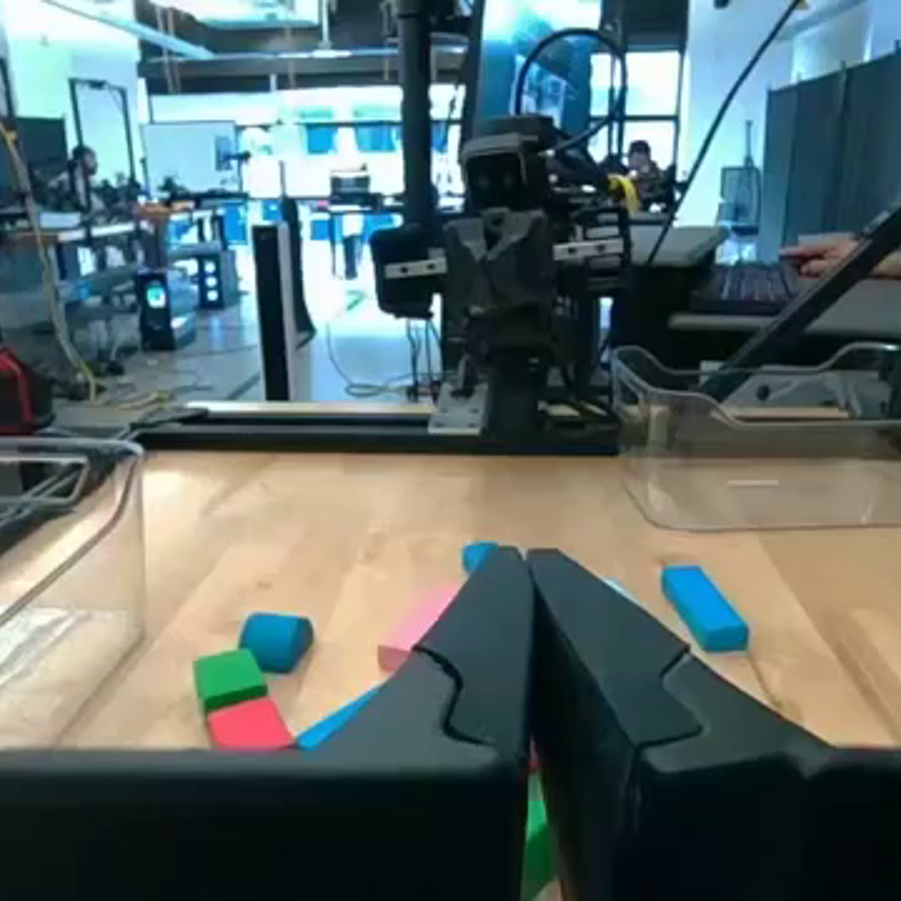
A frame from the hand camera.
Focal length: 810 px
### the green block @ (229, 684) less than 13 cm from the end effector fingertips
no

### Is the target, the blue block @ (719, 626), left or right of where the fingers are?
right

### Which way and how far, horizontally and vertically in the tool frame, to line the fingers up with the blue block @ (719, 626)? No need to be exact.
5 in to the right, 7 in down

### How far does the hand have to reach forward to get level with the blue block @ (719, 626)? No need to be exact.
around 11 in

